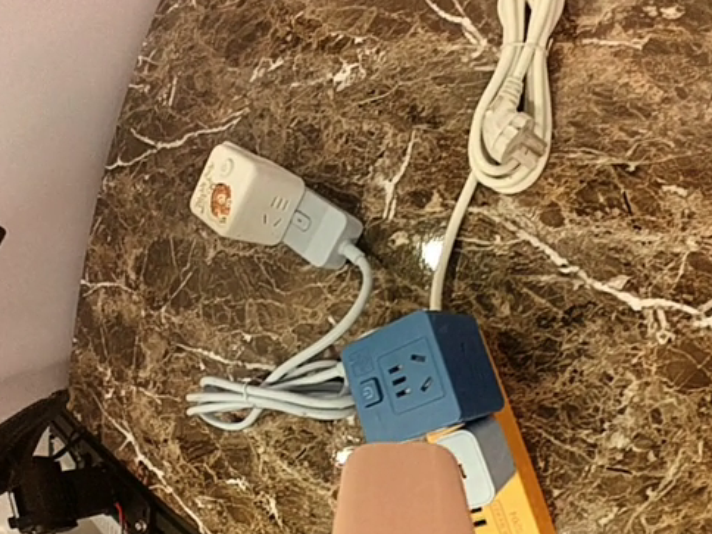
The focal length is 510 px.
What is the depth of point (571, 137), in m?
0.301
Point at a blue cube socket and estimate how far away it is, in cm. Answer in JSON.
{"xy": [421, 374], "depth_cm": 24.7}
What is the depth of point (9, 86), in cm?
46.4
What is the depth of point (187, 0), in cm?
52.2
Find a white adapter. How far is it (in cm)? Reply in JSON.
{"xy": [247, 197], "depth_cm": 32.5}
